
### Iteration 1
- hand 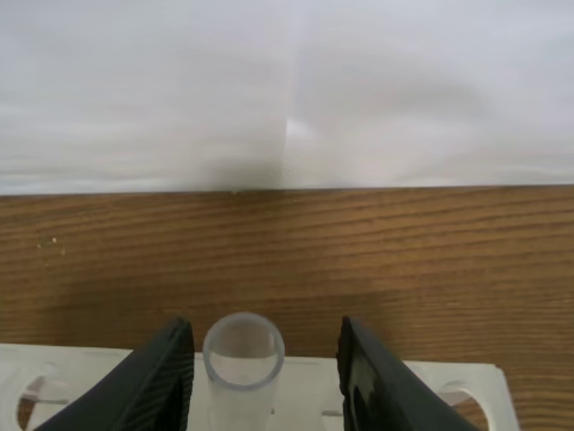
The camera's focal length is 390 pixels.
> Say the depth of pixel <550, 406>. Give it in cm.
19.9 centimeters.
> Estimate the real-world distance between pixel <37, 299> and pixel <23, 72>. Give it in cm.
12.5 centimeters.
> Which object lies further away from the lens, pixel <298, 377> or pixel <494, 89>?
Pixel <494, 89>.
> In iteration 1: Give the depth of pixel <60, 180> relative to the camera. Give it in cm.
25.3 centimeters.

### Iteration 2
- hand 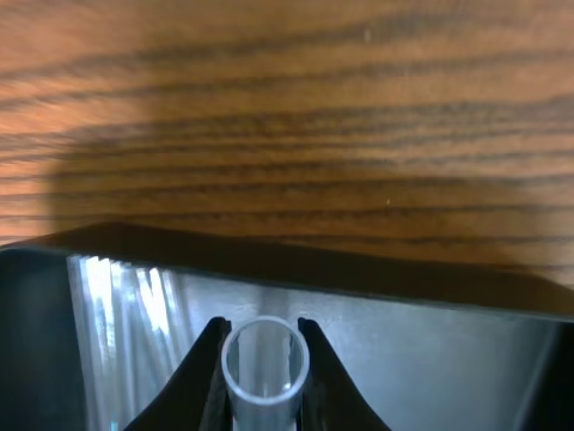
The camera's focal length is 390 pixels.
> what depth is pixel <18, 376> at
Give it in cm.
11.4 centimeters.
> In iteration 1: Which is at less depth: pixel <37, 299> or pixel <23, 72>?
Pixel <23, 72>.
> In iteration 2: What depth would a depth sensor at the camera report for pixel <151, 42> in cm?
12.0 centimeters.
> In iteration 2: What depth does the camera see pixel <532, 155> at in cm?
12.4 centimeters.
